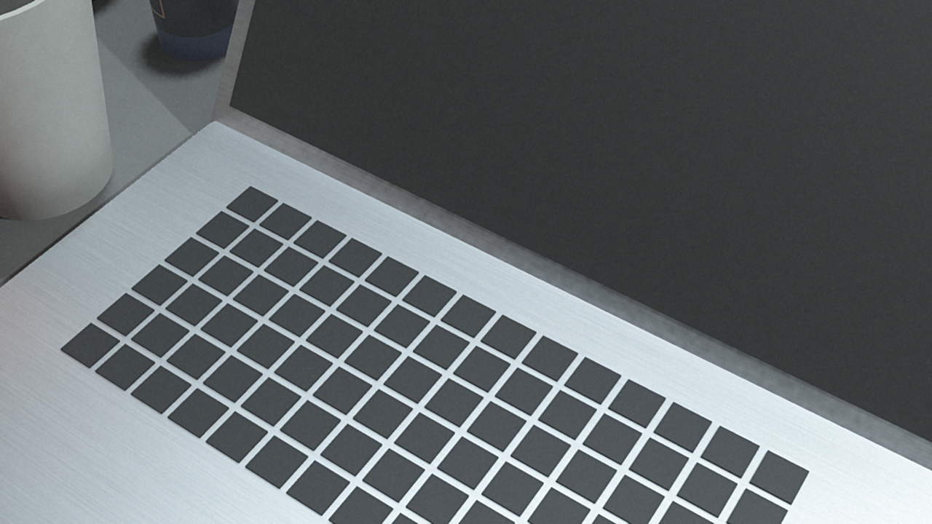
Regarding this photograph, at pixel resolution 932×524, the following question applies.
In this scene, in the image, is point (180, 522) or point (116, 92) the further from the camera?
point (116, 92)

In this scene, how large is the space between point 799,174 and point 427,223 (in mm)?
159

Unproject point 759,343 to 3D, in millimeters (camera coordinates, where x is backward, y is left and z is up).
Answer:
(-425, -110, -31)

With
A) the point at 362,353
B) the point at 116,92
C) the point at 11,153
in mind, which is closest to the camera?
the point at 362,353

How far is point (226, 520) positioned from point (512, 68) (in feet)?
0.678

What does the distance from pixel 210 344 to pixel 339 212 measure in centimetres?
8.6

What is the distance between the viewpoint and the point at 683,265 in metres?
0.434

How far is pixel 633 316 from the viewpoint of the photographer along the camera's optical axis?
1.467ft

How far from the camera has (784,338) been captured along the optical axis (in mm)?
420

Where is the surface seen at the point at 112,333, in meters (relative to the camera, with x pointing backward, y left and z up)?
(-0.444, 0.139, -0.028)

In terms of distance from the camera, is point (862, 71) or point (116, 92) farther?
point (116, 92)

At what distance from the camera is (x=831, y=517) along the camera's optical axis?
1.279 ft

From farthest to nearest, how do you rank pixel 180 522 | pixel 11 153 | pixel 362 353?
1. pixel 11 153
2. pixel 362 353
3. pixel 180 522

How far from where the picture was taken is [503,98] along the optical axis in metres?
0.459

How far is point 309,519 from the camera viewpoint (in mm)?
389

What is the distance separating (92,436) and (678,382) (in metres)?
0.219

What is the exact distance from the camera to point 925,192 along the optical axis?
38.9 cm

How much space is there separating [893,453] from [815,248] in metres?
0.079

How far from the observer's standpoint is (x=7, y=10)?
1.643 ft

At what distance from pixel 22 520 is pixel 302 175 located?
0.628 ft

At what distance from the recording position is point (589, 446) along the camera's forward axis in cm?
40.8

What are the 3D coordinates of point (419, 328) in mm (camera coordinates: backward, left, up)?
(-445, 19, -26)
